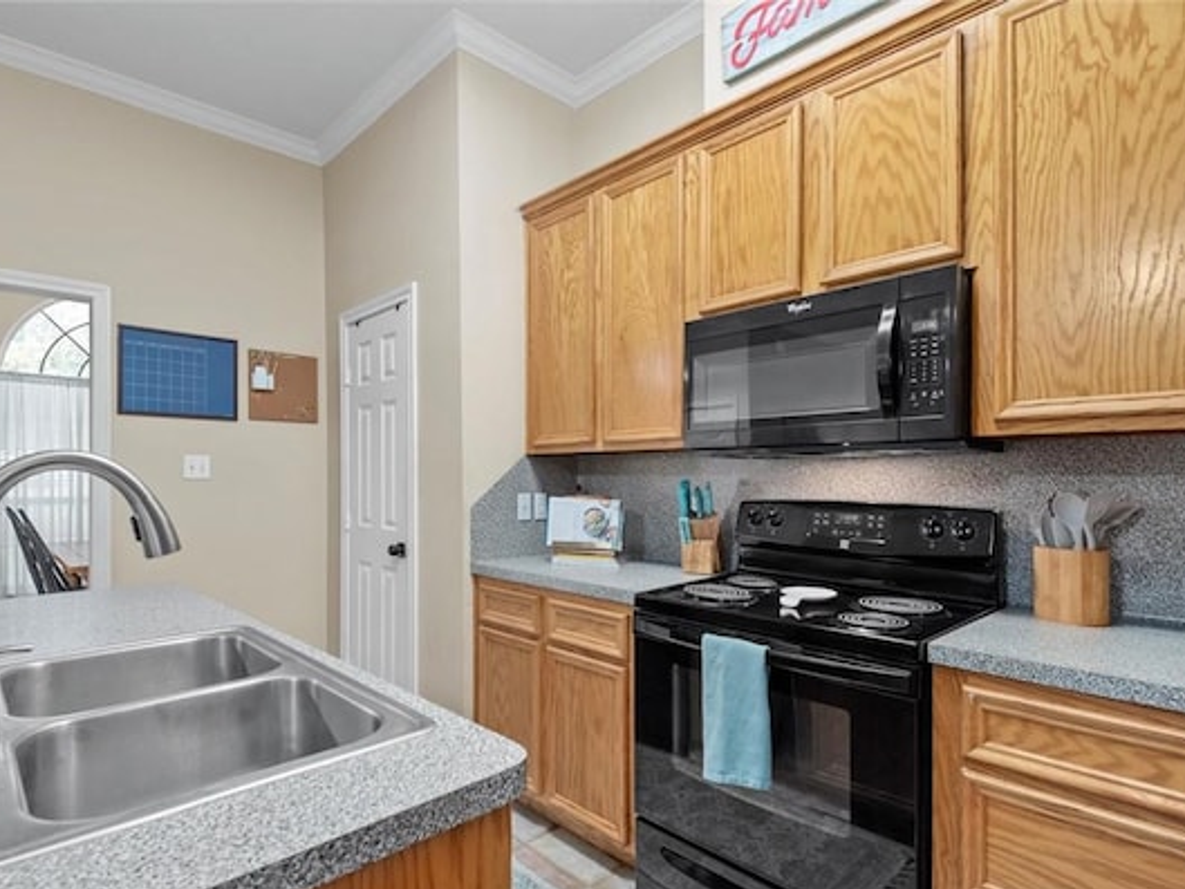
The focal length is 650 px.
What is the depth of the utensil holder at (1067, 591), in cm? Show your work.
Edges: (1071, 548), (1071, 625)
True size ≈ 17.7 cm
Size in pixels = 625 - 548 = 77 px
Depth = focal length × true size / size in pixels = 650 × 17.7 / 77 = 149.4 cm
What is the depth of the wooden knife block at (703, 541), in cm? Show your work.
Edges: (700, 517), (700, 574)
True size ≈ 20.4 cm
Size in pixels = 574 - 517 = 57 px
Depth = focal length × true size / size in pixels = 650 × 20.4 / 57 = 232.6 cm
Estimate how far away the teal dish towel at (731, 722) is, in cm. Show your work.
Edges: (736, 638), (735, 787)
True size ≈ 37.3 cm
Size in pixels = √((736 - 735)² + (787 - 638)²) = 149 px
Depth = focal length × true size / size in pixels = 650 × 37.3 / 149 = 162.7 cm
